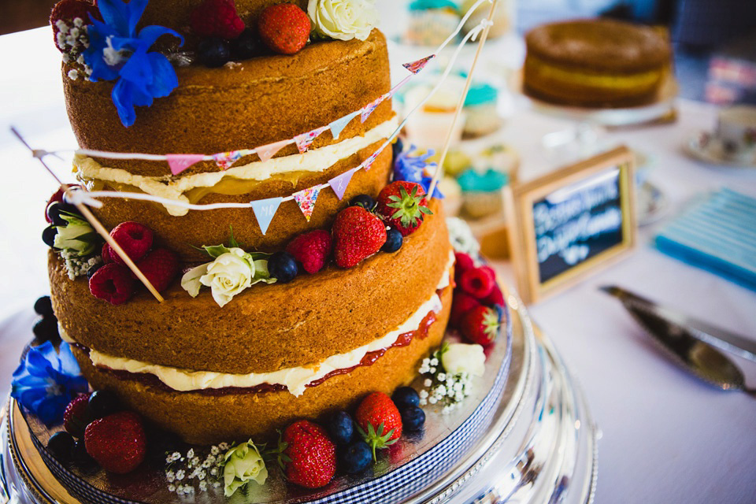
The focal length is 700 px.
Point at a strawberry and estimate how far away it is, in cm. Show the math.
Position in the image: (378, 421)
Opposite edges: (374, 392), (375, 459)
Apparent size = sqrt((375 - 374)**2 + (459 - 392)**2) = 67 px
Real size ~ 4.0 cm
Depth = focal length * real size / apparent size = 700 * 4.0 / 67 = 41.8 cm
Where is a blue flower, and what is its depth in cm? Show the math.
Position in the image: (47, 381)
Opposite edges: (37, 416), (61, 343)
Apparent size = sqrt((61 - 37)**2 + (416 - 343)**2) = 77 px
Real size ~ 4.9 cm
Depth = focal length * real size / apparent size = 700 * 4.9 / 77 = 44.5 cm
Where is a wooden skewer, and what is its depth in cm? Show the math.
Position in the image: (94, 222)
Opposite edges: (12, 127), (161, 301)
Apparent size = sqrt((161 - 12)**2 + (301 - 127)**2) = 229 px
Real size ~ 11.5 cm
Depth = focal length * real size / apparent size = 700 * 11.5 / 229 = 35.2 cm
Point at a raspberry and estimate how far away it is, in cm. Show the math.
Position in the image: (130, 241)
Opposite edges: (103, 255), (151, 230)
Apparent size = sqrt((151 - 103)**2 + (255 - 230)**2) = 54 px
Real size ~ 3.0 cm
Depth = focal length * real size / apparent size = 700 * 3.0 / 54 = 38.9 cm
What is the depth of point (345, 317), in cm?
40.7
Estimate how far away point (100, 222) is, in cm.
41.7
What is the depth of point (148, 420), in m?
0.430
